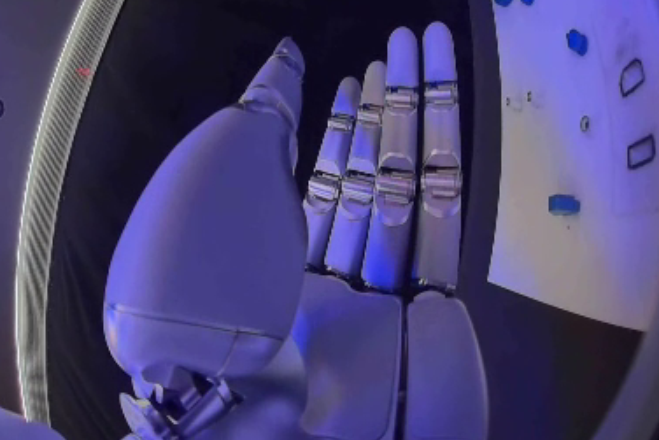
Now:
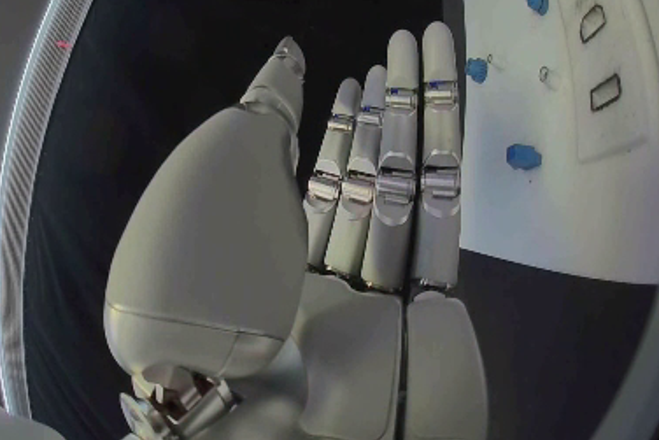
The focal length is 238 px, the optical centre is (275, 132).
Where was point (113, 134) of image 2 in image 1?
[135, 162]
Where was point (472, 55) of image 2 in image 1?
[508, 90]
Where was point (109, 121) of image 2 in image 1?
[131, 150]
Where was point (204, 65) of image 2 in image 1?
[225, 94]
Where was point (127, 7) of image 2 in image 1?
[145, 35]
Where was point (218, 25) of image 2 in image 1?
[238, 52]
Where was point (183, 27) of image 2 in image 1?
[202, 54]
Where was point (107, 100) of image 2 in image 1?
[129, 128]
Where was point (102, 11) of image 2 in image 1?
[121, 38]
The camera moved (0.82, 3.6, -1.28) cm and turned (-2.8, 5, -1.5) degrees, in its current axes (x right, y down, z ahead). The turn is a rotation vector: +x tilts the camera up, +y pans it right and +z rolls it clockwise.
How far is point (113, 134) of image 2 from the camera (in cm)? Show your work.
In image 1: (135, 162)
Lens distortion: too large to triangulate
Estimated depth: about 84.4 cm
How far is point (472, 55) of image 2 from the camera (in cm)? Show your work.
In image 1: (508, 90)
Lens distortion: too large to triangulate
Estimated depth: about 25.7 cm
